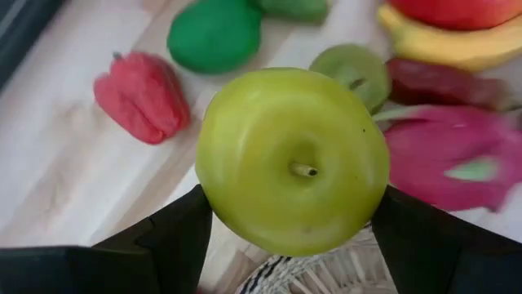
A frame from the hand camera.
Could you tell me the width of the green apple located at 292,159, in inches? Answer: 3 in.
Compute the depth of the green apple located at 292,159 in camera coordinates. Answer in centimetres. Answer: 9 cm.
